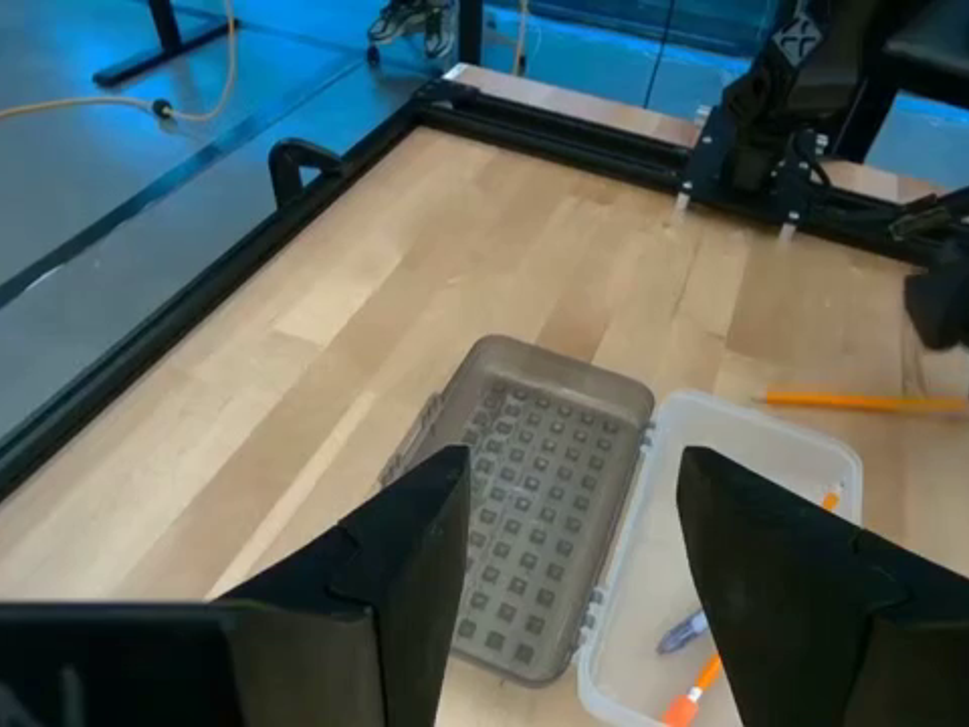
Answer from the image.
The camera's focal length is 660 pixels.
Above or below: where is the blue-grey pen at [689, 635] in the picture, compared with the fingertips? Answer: The blue-grey pen at [689, 635] appears below the fingertips in the picture.
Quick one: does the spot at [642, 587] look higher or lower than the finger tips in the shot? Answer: The spot at [642, 587] is lower in the shot.
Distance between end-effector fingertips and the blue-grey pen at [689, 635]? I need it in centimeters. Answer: My estimate: 30.4 centimeters.
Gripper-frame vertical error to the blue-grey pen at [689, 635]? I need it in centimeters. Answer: You'd move 21.2 centimeters down.
